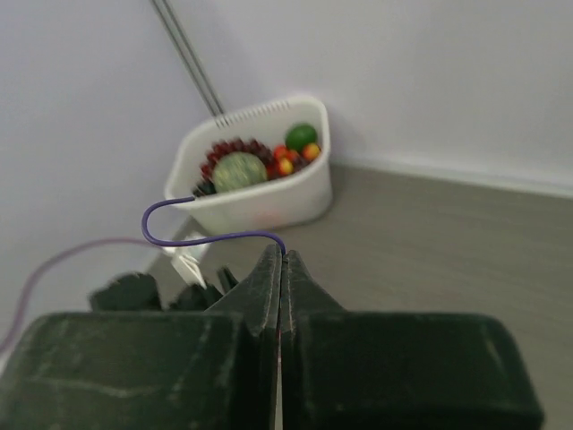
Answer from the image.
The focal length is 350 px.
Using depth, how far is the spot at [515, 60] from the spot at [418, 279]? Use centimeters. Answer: My estimate is 35.7 centimeters.
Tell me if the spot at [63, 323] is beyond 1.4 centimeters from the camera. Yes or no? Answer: Yes.
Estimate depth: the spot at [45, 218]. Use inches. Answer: Depth: 26.1 inches.
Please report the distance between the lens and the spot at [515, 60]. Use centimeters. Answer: Its depth is about 50.7 centimeters.
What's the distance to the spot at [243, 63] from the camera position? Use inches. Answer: Maybe 31.0 inches.
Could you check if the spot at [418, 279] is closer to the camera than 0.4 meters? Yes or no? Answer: No.
